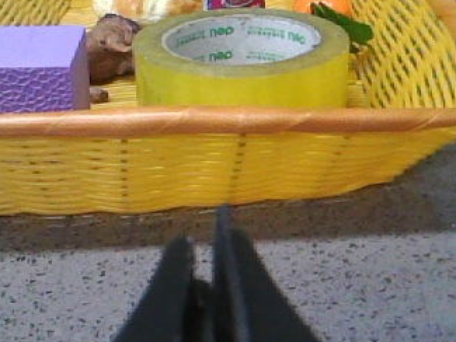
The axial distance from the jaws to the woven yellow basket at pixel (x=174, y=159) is 15.2 centimetres.
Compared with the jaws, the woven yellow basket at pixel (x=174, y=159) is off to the left.
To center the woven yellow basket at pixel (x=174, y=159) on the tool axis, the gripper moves 1.3 centimetres to the left and 4.8 centimetres down.
